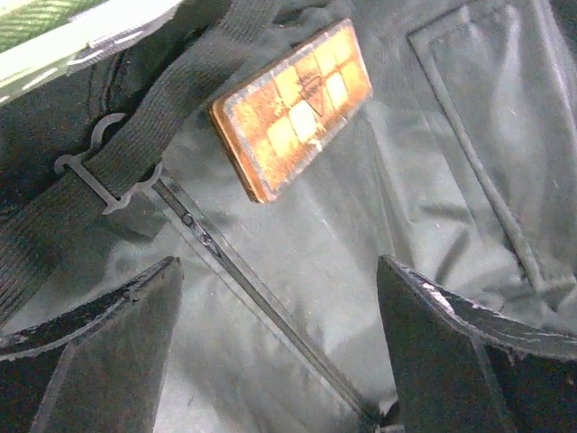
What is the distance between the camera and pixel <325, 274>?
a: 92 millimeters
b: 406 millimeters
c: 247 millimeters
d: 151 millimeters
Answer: c
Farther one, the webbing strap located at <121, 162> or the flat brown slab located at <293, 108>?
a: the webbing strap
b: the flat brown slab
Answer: b
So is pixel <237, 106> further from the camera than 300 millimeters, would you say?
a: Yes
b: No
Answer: b
